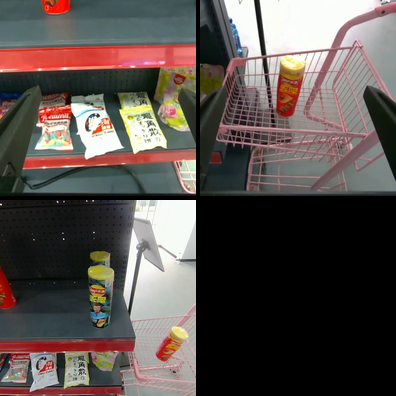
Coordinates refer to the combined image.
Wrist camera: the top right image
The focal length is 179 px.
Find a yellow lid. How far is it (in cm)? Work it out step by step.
Position in the image: (293, 65)
Endpoints: (281, 62), (304, 65)
Size in the image = √((304 − 281)² + (65 − 62)²) = 23 px
Actual size ≈ 6.3 cm
Depth = focal length × actual size / size in the image = 179 × 6.3 / 23 = 49.0 cm
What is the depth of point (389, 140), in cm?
9.1
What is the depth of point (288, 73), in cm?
47.0
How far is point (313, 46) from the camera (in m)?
2.059
